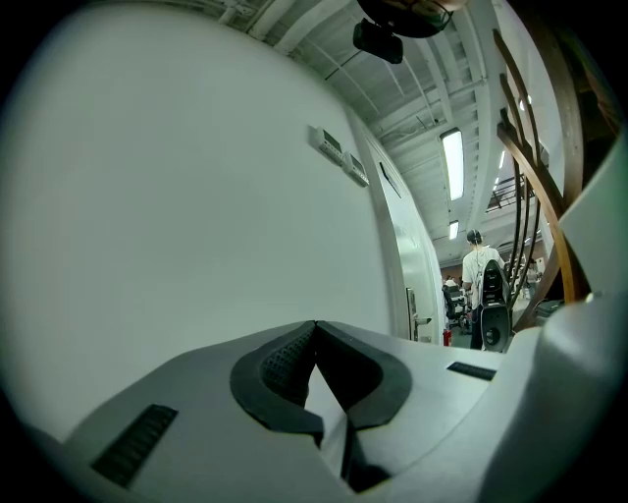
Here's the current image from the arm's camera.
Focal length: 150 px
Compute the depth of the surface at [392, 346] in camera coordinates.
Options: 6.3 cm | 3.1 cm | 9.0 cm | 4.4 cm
6.3 cm
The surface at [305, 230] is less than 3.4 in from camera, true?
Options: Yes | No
No
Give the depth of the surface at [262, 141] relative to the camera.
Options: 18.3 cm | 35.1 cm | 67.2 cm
18.3 cm
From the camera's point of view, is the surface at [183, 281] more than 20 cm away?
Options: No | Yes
No
